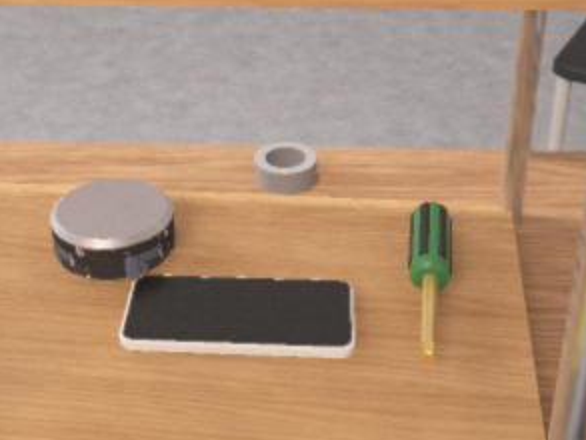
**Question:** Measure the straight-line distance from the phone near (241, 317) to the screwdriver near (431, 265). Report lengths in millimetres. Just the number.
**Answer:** 124

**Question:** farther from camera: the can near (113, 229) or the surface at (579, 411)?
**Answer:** can near (113, 229)

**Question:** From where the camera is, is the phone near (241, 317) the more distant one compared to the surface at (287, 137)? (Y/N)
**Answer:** N

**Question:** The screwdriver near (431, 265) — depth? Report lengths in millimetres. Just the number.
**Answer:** 698

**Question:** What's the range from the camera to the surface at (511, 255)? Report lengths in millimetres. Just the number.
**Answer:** 747

